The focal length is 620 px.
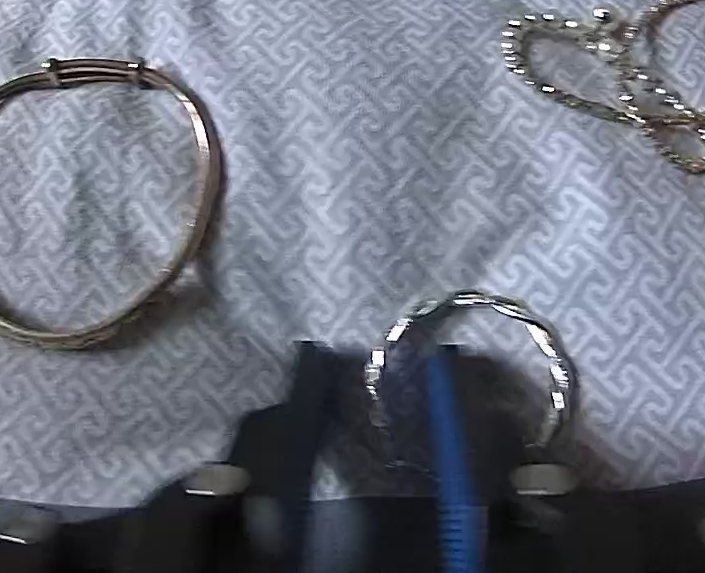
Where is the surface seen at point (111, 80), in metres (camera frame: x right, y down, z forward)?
(-0.057, -0.047, 0.132)

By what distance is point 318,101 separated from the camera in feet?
0.422

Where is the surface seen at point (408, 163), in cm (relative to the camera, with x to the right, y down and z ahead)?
(1.1, -2.5, 12.3)

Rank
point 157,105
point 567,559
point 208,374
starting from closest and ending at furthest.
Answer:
point 567,559 → point 208,374 → point 157,105

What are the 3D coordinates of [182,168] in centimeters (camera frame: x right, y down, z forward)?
(-3.5, -2.4, 12.3)

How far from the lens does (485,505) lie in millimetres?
77

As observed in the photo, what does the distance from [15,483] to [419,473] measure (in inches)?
2.94

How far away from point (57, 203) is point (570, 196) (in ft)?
0.354

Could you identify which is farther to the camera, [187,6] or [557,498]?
[187,6]

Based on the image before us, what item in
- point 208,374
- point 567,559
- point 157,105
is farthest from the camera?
point 157,105

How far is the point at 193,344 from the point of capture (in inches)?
4.36

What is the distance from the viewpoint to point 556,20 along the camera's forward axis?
14.0cm

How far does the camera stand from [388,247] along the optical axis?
117mm

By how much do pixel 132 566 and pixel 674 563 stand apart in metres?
0.065

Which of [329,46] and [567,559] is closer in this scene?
[567,559]

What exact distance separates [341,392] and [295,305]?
0.018 m

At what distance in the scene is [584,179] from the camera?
122 millimetres

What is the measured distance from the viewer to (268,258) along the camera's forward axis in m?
0.116

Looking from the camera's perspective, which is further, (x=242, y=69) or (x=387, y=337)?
(x=242, y=69)

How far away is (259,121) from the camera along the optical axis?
127 mm

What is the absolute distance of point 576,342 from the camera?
11.0 centimetres

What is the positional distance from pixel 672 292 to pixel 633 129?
0.132ft
